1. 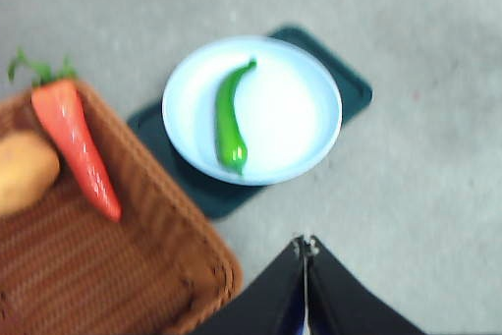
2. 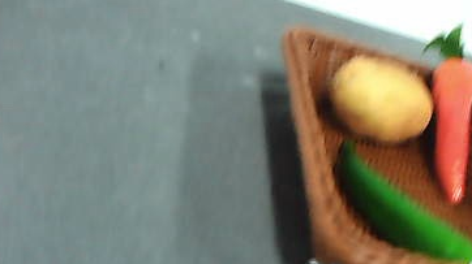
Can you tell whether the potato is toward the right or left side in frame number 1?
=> Left.
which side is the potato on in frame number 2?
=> Right.
